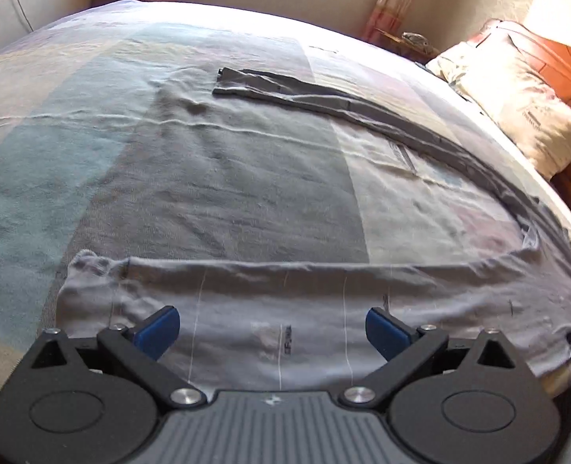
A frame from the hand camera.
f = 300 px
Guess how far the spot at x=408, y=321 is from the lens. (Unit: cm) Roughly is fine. The spot at x=408, y=321 sits about 21 cm away.
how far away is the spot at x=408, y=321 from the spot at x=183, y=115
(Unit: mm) I'd say 315 mm.
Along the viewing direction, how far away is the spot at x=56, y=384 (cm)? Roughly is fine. It's 5 cm away.
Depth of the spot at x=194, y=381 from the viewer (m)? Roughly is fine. 0.15 m, roughly.
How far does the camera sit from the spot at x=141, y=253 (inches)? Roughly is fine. Somewhere near 7 in.
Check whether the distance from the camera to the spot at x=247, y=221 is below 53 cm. yep
